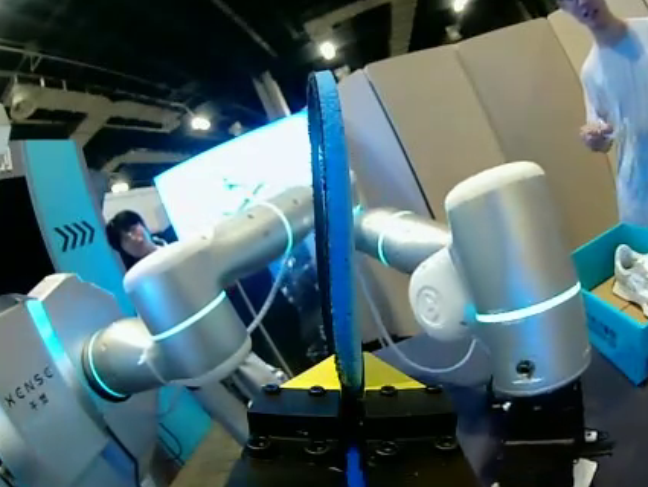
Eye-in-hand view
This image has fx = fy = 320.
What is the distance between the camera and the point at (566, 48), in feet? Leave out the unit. 4.8
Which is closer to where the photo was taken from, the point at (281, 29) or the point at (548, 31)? point at (548, 31)
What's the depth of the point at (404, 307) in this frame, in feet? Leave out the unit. 7.0
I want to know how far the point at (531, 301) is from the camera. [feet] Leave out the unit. 0.6
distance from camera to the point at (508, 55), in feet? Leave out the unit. 5.3
